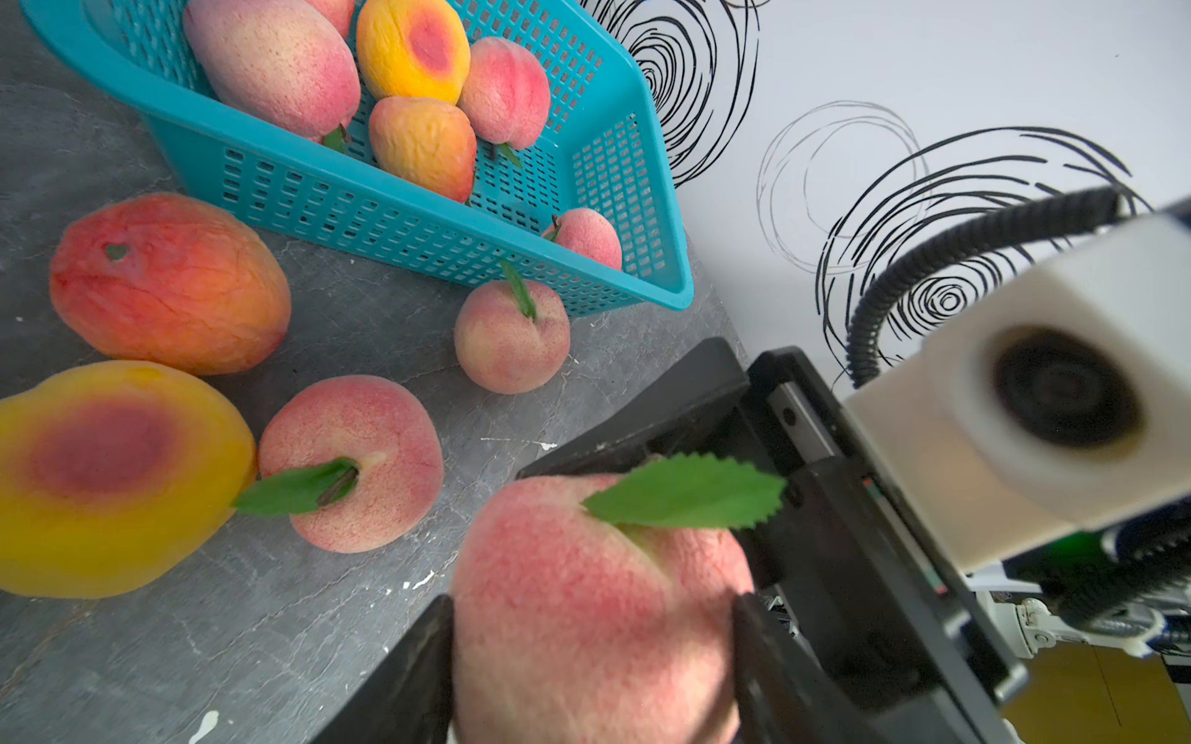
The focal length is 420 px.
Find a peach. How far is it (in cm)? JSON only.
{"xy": [593, 611], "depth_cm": 7.8}
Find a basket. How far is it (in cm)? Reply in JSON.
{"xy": [291, 187], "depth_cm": 20.4}
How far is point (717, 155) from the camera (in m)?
0.62
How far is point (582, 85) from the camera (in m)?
0.41
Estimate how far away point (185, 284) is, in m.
0.16
